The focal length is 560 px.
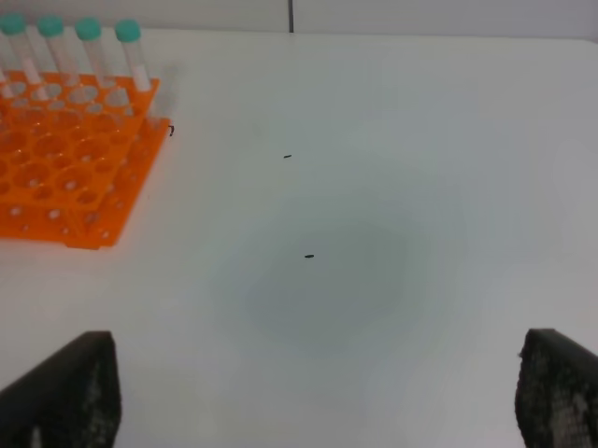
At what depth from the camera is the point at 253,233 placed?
481 mm

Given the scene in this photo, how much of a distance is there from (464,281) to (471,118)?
8.06 inches

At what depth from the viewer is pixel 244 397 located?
38.5 centimetres

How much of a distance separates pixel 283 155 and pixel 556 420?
457 mm

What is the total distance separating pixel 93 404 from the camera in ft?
0.35

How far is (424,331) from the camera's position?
41.2cm

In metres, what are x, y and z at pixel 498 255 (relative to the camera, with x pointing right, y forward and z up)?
(0.162, 0.455, -0.022)

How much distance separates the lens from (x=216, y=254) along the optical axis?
1.536ft

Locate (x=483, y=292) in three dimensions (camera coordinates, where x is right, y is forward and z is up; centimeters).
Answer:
(14.3, 43.3, -5.0)

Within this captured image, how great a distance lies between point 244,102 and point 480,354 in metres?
0.36

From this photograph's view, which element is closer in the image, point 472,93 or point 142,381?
point 142,381

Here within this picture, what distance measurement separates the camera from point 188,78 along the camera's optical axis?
0.64 meters

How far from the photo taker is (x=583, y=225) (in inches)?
18.59

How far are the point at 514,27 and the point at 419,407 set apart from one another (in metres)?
0.48

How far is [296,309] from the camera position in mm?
429

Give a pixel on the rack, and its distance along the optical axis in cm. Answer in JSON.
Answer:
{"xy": [65, 168], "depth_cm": 46.0}

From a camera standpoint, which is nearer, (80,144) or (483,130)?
(80,144)

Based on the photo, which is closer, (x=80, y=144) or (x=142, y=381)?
(x=142, y=381)
